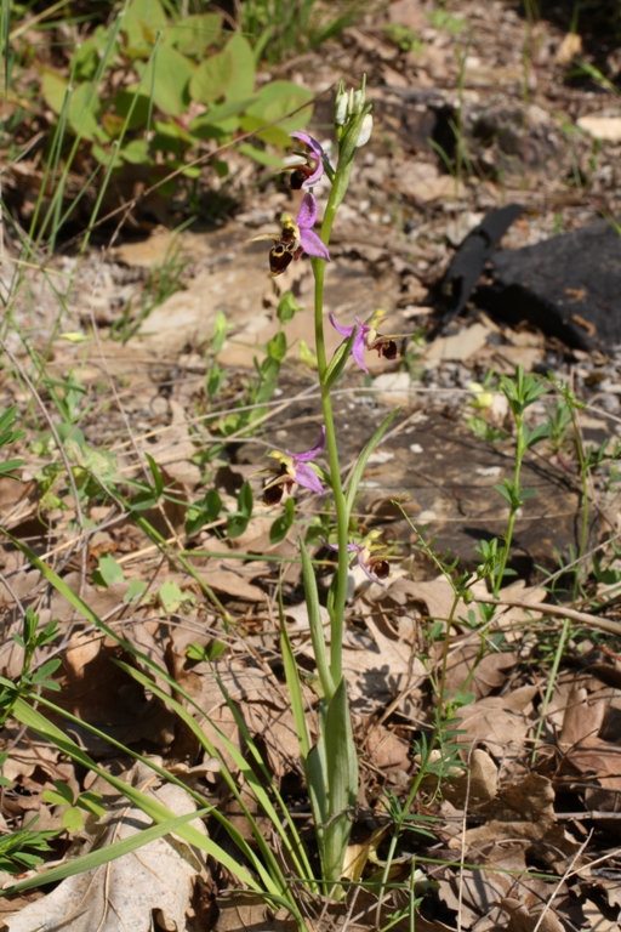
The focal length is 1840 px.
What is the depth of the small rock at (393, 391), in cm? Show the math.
Opposite edges: (371, 386), (410, 386)
True size: about 2.2 cm
Apparent size = 410 - 371 = 39 px
Distance from the camera = focal length * true size / apparent size = 1840 * 2.2 / 39 = 103.8 cm
